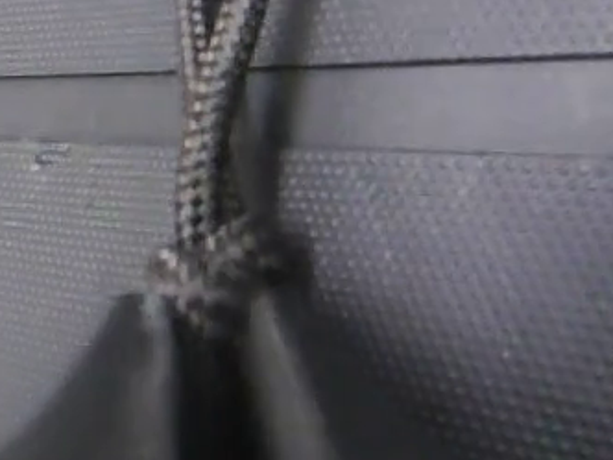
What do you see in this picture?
A knotted, patterned cord hangs in front of a grey surface covered in small bumps with a smooth band across it, and blurry dark gripper fingers reach in from the bottom.
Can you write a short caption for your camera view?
A knotted cord at the tips of a gripper, against a textured grey surface.
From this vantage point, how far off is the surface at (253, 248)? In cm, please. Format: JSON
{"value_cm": 12}
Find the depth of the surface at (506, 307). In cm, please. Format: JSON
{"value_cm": 12}
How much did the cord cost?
I can't tell what the cord cost from a photo.
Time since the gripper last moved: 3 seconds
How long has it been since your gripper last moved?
3 seconds
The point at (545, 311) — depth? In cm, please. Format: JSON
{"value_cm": 11}
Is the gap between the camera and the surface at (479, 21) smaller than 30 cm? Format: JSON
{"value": true}
